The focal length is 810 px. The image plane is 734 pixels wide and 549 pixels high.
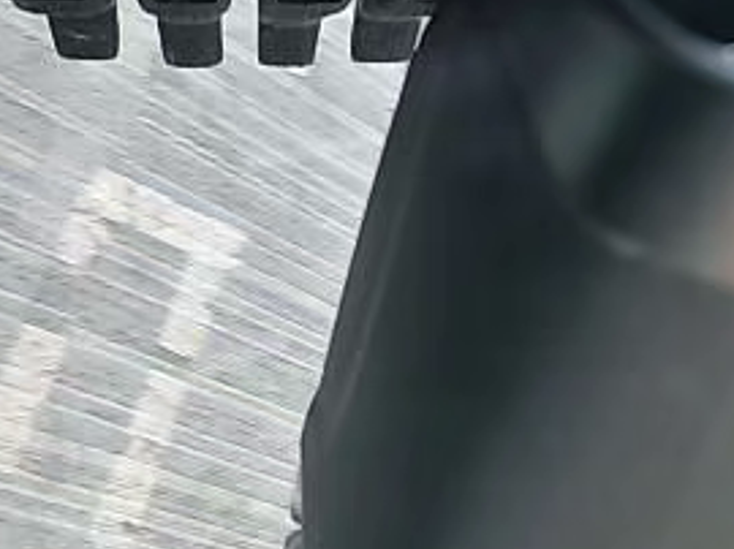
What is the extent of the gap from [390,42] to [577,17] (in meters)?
0.073

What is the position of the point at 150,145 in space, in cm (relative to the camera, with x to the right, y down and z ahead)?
(-18.3, -11.0, 66.9)

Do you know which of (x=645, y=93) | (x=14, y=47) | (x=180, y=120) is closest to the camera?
(x=645, y=93)

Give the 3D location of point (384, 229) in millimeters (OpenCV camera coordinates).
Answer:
(1, -4, 68)

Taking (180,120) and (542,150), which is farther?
(180,120)

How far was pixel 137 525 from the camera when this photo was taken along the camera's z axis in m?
0.664

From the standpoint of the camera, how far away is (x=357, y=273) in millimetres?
76

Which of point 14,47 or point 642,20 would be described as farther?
point 14,47

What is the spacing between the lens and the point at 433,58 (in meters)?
0.061

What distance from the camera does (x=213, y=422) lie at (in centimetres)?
71.3

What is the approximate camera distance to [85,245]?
630 mm

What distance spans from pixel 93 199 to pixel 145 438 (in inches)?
7.98

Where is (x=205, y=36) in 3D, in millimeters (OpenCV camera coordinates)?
(-32, -47, 155)

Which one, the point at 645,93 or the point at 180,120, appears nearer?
the point at 645,93

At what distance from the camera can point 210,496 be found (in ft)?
2.331

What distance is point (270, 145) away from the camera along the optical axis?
0.753 metres

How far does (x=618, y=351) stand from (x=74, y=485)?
0.644m

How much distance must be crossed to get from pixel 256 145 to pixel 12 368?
29.6 cm

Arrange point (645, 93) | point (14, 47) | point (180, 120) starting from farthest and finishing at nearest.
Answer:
point (180, 120) > point (14, 47) > point (645, 93)

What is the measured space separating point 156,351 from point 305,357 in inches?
6.29

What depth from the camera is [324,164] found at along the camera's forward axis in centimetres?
79.6

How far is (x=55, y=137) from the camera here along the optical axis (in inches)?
24.07
